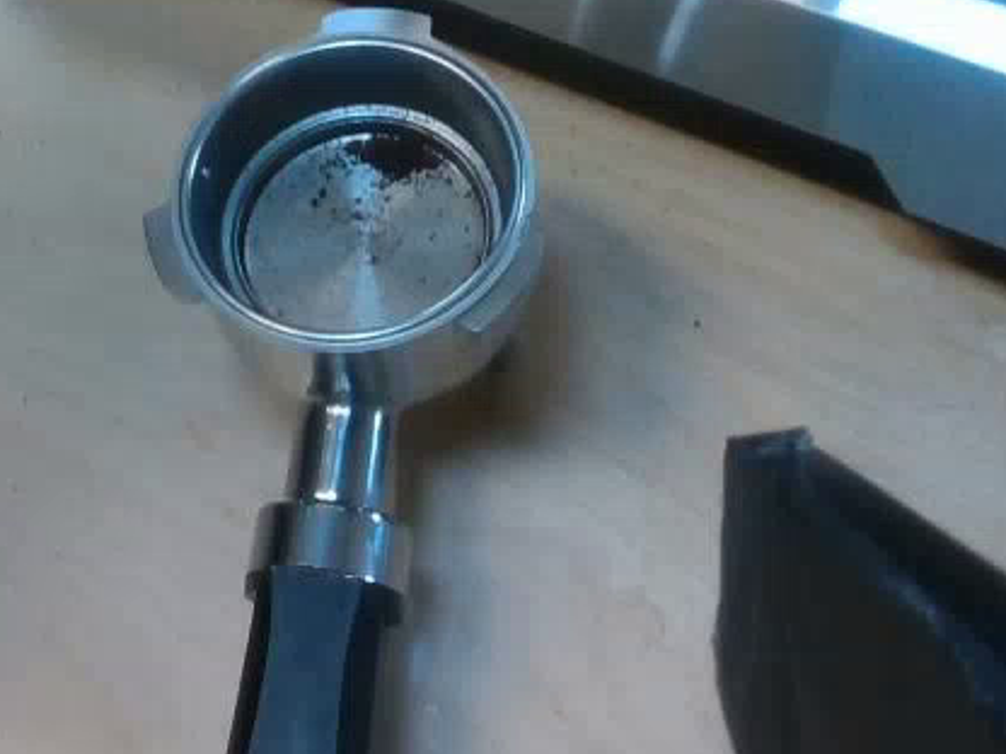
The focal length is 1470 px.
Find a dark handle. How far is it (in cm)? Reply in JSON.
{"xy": [301, 735], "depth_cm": 22.1}
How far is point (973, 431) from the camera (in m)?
0.27
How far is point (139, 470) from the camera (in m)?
0.28
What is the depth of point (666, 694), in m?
0.25
